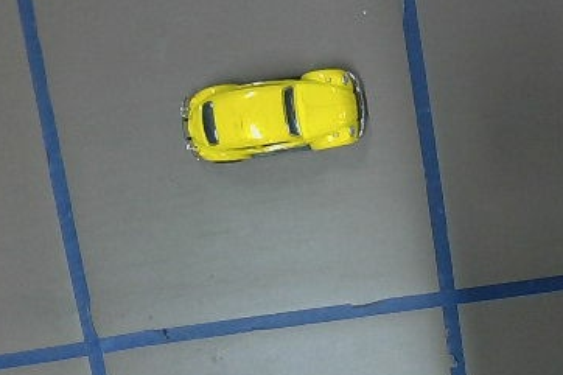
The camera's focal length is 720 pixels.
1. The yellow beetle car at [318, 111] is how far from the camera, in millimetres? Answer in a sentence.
Looking through the camera, the yellow beetle car at [318, 111] is about 432 millimetres away.
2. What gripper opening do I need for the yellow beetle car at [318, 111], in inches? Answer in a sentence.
The estimated width of the yellow beetle car at [318, 111] is 1.6 inches.
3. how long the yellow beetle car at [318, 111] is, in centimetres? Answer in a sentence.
The object referred to as the yellow beetle car at [318, 111] is roughly 11.4 centimetres long.
